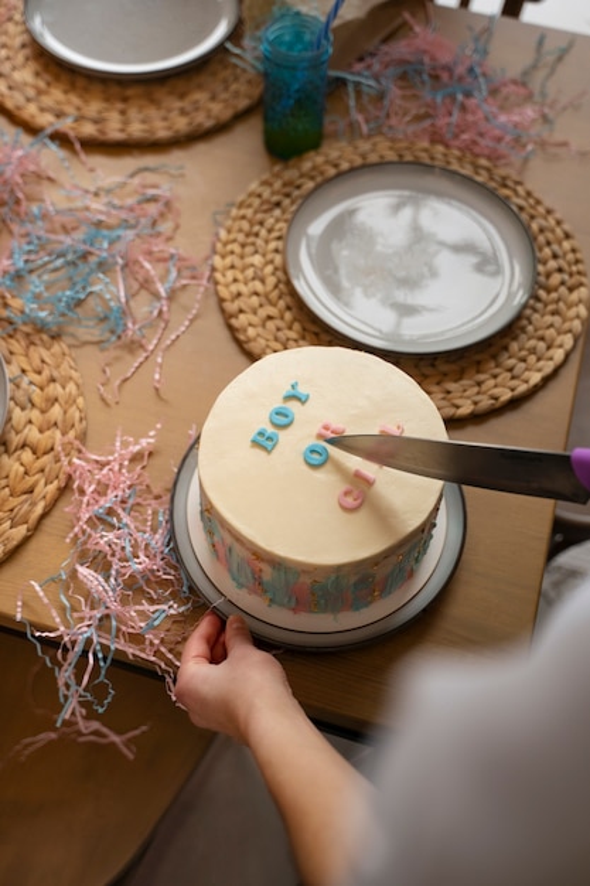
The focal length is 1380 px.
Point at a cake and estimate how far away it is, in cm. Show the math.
Pixel: (311, 483)
Endpoints: (314, 347), (317, 613)
Apparent size = sqrt((317 - 314)**2 + (613 - 347)**2) = 266 px
Actual size ~ 21.9 cm
Depth = focal length * actual size / apparent size = 1380 * 21.9 / 266 = 113.6 cm
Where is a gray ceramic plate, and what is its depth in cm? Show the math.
Pixel: (299, 622)
Endpoints: (180, 562), (437, 593)
Apparent size = sqrt((437 - 180)**2 + (593 - 562)**2) = 259 px
Actual size ~ 22.2 cm
Depth = focal length * actual size / apparent size = 1380 * 22.2 / 259 = 118.3 cm
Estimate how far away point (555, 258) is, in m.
1.389
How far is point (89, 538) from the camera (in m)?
1.225
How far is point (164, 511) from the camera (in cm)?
124.2
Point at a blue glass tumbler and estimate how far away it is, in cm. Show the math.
Pixel: (295, 84)
Endpoints: (287, 159), (297, 12)
Apparent size = sqrt((297 - 287)**2 + (159 - 12)**2) = 147 px
Actual size ~ 15.3 cm
Depth = focal length * actual size / apparent size = 1380 * 15.3 / 147 = 143.6 cm
